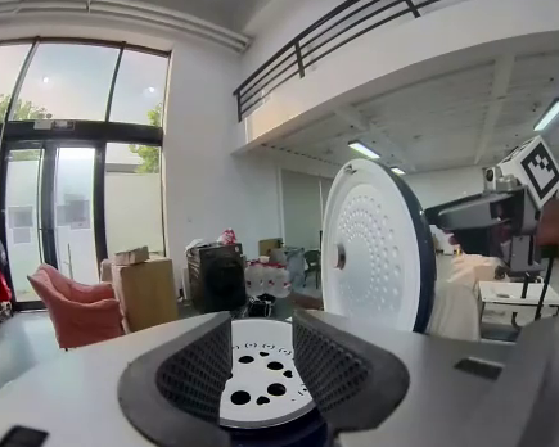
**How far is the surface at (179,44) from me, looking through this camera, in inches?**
Maybe 104.4 inches.

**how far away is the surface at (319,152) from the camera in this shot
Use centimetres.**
I'd say 449.7 centimetres.

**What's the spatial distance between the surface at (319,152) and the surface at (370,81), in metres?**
About 2.931 metres, straight-line.

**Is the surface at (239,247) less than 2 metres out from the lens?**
no

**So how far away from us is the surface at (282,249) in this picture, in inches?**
Roughly 149.1 inches.

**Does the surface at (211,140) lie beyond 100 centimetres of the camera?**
yes

